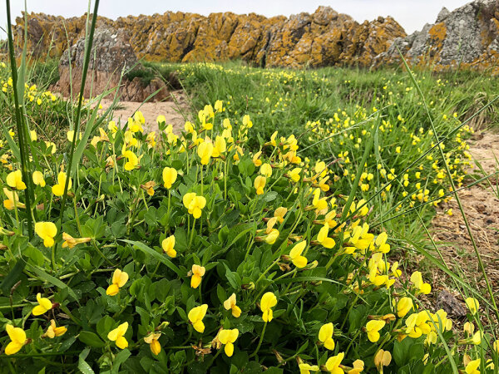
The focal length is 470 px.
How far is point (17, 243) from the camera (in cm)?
35.4
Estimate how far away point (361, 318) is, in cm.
39.4
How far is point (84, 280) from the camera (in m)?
0.37
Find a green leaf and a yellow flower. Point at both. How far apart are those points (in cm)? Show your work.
Green leaf: at (155, 255), depth ≈ 36.0 cm
Yellow flower: at (15, 339), depth ≈ 33.2 cm
Difference across the image ≈ 10.8 cm
Depth difference = 36.0 - 33.2 = 2.8 cm
Straight-line distance = √(difference across the image² + depth difference²) = √(10.8² + 2.8²) = 11.2 cm
